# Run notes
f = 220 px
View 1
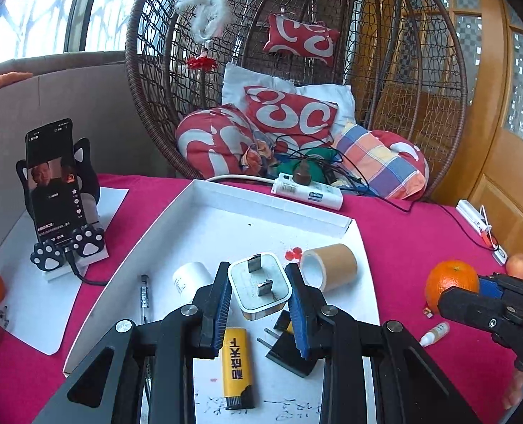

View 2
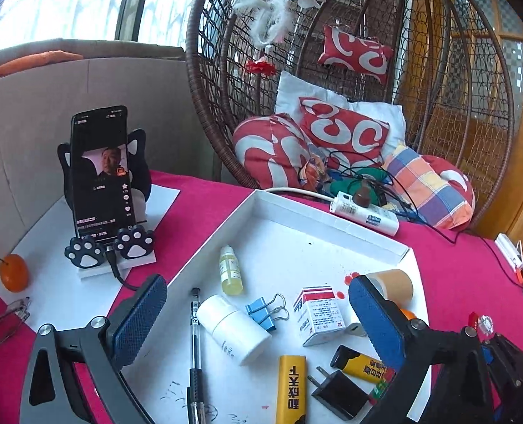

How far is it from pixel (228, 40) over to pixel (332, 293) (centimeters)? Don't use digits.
Sixty-three centimetres.

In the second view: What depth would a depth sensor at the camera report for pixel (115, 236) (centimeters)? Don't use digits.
Nineteen centimetres.

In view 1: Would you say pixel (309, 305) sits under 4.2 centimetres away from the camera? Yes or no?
No.

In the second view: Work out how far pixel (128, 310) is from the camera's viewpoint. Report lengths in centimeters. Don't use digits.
Seven centimetres.

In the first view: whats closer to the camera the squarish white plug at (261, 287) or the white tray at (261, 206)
The squarish white plug.

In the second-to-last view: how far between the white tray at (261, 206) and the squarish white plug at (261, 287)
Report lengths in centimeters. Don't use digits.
Twenty-four centimetres.

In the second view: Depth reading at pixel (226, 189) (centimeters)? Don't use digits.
Thirty-seven centimetres.

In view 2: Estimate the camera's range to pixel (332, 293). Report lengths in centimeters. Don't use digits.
Nineteen centimetres.

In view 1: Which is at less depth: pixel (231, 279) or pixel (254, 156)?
Pixel (231, 279).

